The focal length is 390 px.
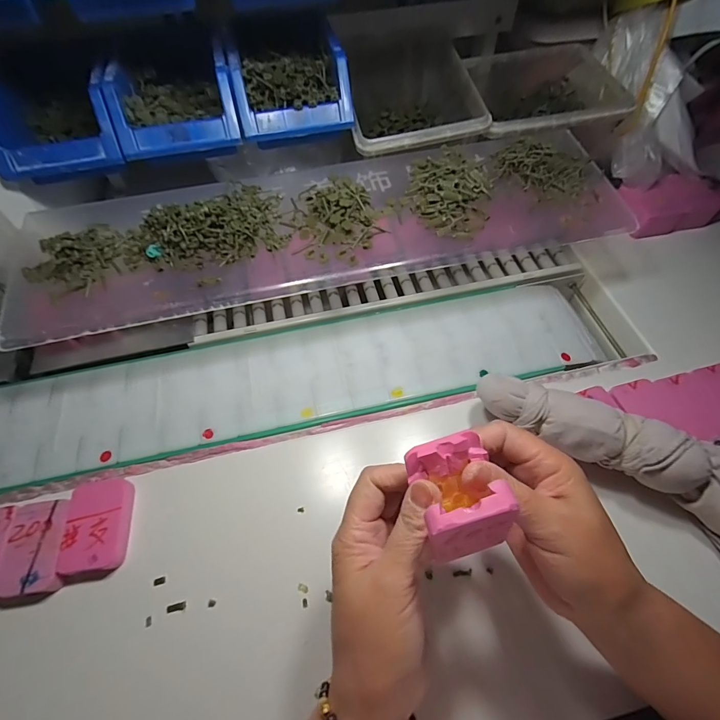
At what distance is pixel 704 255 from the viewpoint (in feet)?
1.804

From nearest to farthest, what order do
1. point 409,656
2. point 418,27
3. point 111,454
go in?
point 409,656
point 111,454
point 418,27

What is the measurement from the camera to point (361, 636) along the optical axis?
19.4 centimetres

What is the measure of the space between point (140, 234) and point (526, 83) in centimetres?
56.6

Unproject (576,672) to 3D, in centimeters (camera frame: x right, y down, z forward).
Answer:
(15.8, 22.8, 28.3)

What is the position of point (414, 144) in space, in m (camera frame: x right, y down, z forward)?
(0.062, -0.243, 0.438)

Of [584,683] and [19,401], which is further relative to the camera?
[19,401]

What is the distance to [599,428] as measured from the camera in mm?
313

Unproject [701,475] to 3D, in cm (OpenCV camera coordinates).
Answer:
(26.4, 9.0, 30.0)

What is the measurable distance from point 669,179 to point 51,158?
2.488 feet

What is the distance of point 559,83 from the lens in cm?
56.6

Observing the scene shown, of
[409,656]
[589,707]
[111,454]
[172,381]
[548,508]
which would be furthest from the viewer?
[172,381]

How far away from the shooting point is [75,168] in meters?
0.409

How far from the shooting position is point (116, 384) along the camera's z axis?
1.334 ft

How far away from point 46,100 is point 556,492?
2.143 ft

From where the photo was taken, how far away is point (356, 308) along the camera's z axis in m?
0.471

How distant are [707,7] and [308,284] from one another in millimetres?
544

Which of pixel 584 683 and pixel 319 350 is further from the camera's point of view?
pixel 319 350

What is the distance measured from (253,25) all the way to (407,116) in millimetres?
228

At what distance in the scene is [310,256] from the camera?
37.5 centimetres

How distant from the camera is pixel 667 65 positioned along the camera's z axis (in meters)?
0.476

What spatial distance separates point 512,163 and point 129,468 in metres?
0.497
